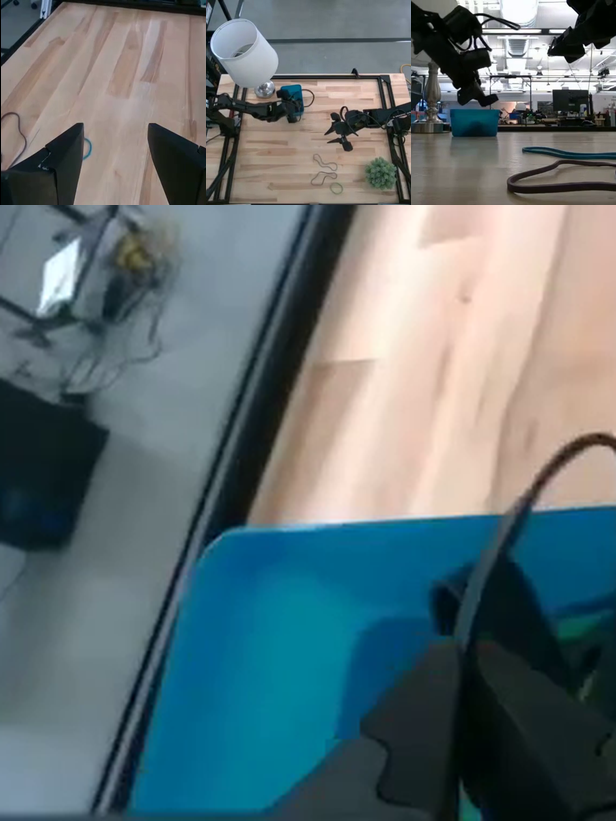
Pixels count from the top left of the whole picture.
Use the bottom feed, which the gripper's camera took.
Pick the farther one: the spot at pixel (45, 808) or the spot at pixel (121, 256). Format: JSON -> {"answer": "spot at pixel (121, 256)"}
Report the depth value at the spot at pixel (233, 236). [feet] Format: JSON -> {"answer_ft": 7.9}
What's the distance from my viewpoint to the spot at pixel (143, 305)? [feet] Format: JSON -> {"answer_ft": 9.1}
Is it the spot at pixel (33, 800) or the spot at pixel (65, 244) that's closer to the camera? Format: JSON -> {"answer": "spot at pixel (33, 800)"}
is the spot at pixel (12, 421) closer than 14 feet to the camera
Format: JSON -> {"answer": true}
